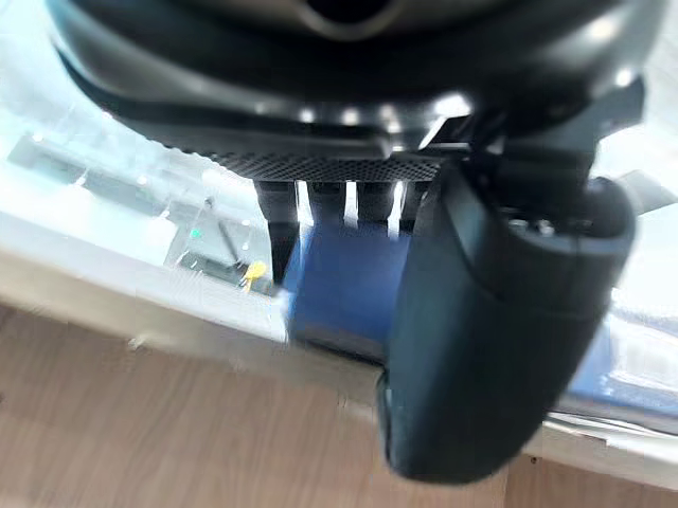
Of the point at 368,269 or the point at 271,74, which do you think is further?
the point at 368,269

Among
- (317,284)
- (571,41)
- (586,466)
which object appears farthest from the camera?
(586,466)

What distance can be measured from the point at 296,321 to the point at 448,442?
6.6 cm

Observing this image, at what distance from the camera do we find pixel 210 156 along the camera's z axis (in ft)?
0.218

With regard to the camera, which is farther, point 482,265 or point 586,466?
point 586,466

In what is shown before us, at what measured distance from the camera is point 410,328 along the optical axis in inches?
2.72

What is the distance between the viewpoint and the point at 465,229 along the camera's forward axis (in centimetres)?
5.0

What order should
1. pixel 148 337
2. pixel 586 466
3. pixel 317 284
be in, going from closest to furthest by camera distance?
1. pixel 317 284
2. pixel 148 337
3. pixel 586 466

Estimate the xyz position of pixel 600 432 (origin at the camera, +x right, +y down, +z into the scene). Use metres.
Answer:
(0.119, 0.080, 0.154)

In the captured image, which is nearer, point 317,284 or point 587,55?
point 587,55

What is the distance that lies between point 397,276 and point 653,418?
144mm

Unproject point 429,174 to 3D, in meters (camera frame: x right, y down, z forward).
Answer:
(0.018, -0.023, 0.076)

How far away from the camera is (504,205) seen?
0.047 metres

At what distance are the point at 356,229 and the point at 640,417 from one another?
0.159 meters

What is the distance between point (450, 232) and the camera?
5.3 centimetres

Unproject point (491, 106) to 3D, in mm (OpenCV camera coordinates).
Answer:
(20, -24, 48)

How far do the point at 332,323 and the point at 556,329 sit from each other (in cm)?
7.7

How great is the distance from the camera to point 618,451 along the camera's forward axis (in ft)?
0.525

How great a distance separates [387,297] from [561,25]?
88mm

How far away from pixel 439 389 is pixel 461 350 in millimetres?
11

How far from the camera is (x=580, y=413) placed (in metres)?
0.148

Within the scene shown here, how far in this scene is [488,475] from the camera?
68 mm

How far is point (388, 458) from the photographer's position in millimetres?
79
